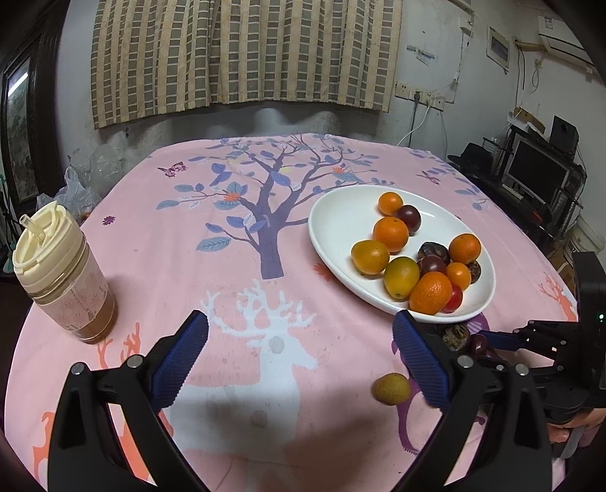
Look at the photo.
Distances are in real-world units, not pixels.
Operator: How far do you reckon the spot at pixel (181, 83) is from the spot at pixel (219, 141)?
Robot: 433 mm
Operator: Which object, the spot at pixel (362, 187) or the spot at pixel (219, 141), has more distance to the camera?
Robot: the spot at pixel (219, 141)
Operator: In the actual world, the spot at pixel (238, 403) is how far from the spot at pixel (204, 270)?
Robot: 146 mm
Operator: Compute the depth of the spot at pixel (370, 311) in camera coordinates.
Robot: 207 mm
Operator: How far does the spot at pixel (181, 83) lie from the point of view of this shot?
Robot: 651 mm
